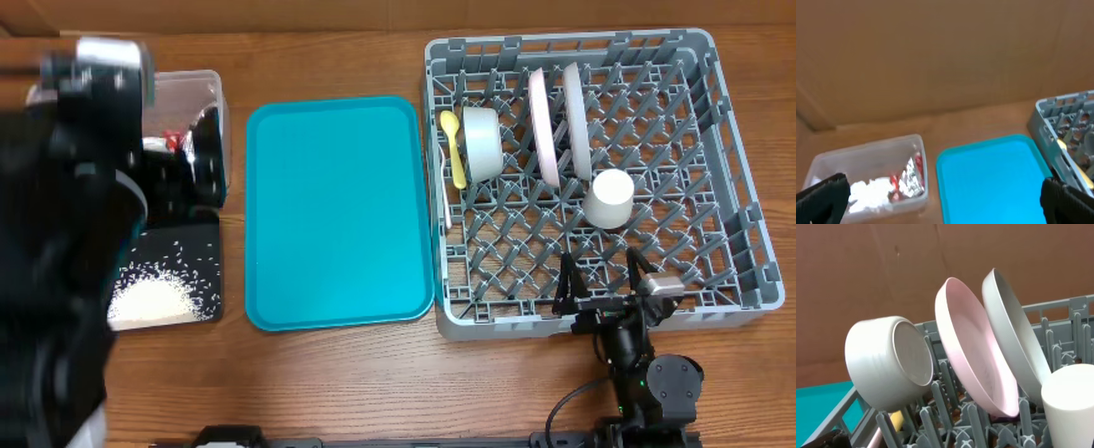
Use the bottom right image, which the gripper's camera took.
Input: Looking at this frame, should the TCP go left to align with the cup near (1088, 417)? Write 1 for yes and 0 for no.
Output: 0
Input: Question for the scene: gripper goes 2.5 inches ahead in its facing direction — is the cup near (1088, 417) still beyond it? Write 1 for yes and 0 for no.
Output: 1
